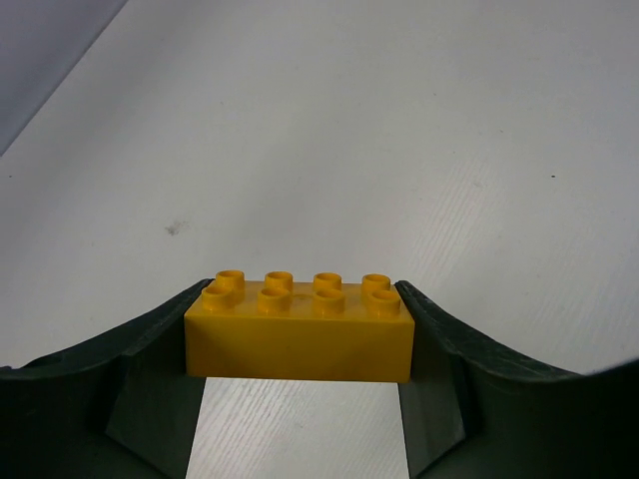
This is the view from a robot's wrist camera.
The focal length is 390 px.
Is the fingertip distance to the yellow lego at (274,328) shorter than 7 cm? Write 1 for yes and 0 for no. 1
